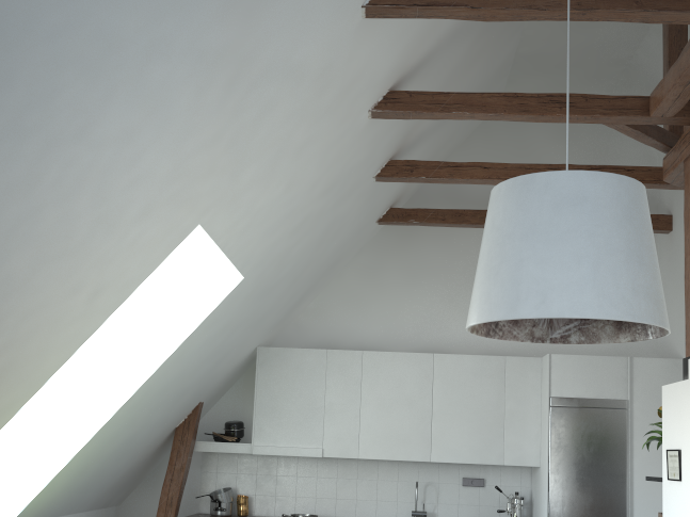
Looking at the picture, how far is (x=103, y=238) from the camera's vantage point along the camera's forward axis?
3891 mm

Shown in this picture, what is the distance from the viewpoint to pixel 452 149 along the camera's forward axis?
8648 mm

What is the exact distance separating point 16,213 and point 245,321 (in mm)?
3895

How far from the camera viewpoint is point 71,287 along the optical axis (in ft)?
13.1

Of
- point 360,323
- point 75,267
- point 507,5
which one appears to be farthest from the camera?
point 360,323

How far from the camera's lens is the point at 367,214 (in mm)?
7728

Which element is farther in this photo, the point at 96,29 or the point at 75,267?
the point at 75,267

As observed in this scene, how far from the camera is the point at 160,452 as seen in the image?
8.00 m

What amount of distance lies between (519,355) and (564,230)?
541 cm

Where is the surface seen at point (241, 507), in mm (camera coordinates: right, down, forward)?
(-892, 2152, 8044)

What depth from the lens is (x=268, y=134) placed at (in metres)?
4.56

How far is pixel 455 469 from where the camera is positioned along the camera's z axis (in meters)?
8.17

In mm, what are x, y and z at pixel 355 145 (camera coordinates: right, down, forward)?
(66, -702, 5942)

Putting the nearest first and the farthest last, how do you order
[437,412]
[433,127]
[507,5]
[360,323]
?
1. [507,5]
2. [433,127]
3. [437,412]
4. [360,323]

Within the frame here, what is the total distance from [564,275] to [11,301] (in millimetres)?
2070

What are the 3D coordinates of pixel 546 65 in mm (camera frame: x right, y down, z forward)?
(1677, -1602, 7990)

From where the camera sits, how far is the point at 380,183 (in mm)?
7282

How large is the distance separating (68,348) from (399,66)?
2.44 m

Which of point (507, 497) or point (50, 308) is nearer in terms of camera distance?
point (50, 308)

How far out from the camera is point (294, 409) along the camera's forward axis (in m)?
7.89

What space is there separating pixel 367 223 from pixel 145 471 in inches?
113

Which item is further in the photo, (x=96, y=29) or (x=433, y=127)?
(x=433, y=127)

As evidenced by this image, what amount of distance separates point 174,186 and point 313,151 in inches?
54.6
